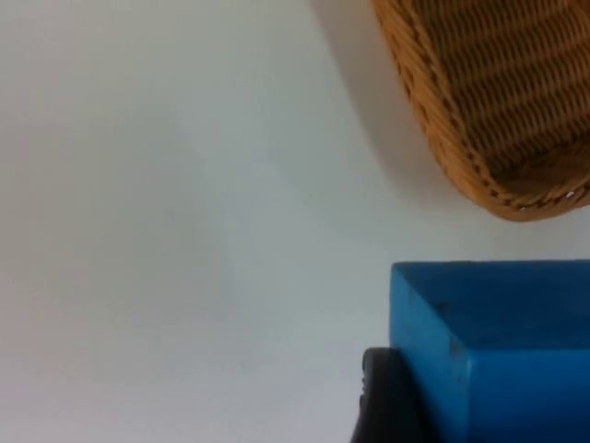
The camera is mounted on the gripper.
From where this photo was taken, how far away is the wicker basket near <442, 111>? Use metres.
Looks like 0.30m.
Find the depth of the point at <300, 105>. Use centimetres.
The camera is 35cm from the point at <300, 105>.
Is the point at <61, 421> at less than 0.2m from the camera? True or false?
False
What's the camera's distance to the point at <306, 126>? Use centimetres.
It's about 35cm away.
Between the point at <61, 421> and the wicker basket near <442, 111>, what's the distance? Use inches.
~10in
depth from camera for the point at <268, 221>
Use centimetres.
Its depth is about 34cm.
